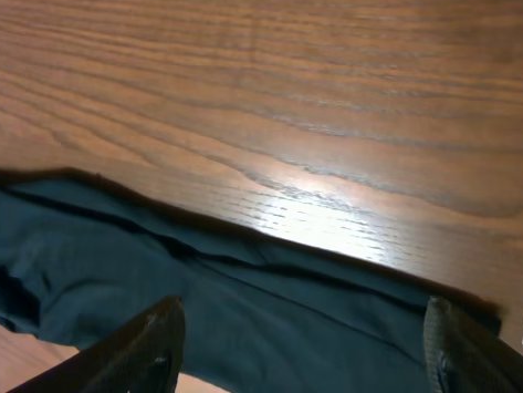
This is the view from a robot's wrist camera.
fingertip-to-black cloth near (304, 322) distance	0.180 m
